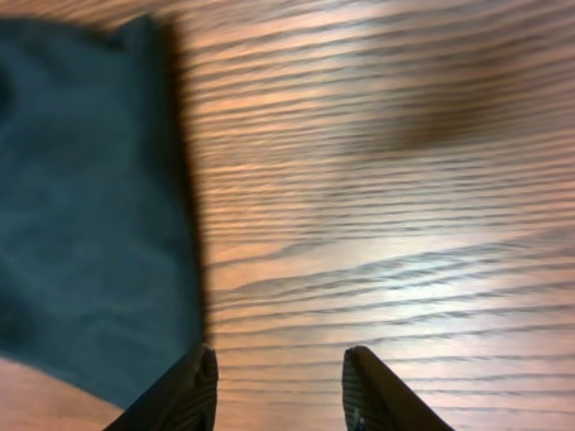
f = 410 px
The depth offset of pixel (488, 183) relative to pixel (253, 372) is -7 centimeters.
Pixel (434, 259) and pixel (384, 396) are 8 centimeters apart.
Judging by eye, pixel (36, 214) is 18 centimeters from the camera.
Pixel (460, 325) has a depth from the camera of 15 centimeters.
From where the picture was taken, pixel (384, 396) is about 7 centimeters away.
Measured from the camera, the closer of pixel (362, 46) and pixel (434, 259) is pixel (362, 46).
